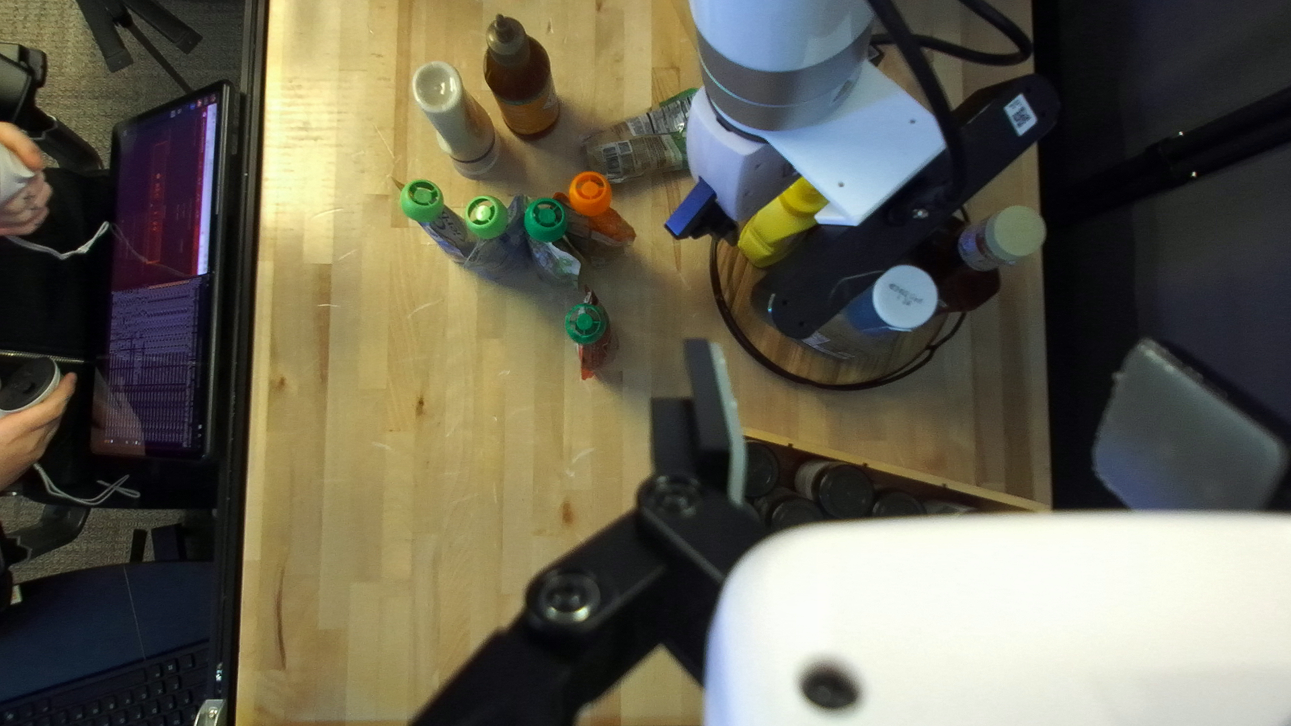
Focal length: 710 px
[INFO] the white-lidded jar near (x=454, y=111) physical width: 4.3 cm
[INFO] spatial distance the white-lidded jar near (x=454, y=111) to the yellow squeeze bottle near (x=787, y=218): 27.7 cm
